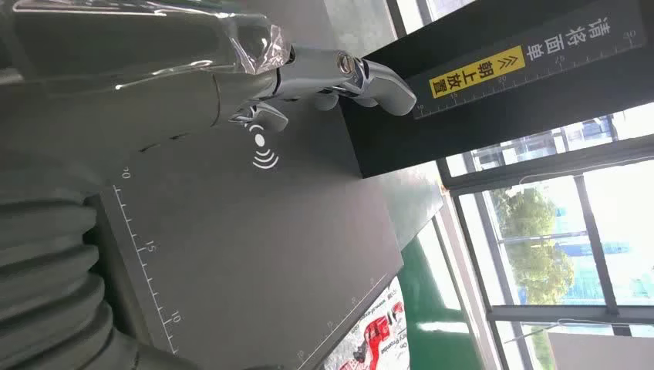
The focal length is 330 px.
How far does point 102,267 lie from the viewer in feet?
0.625
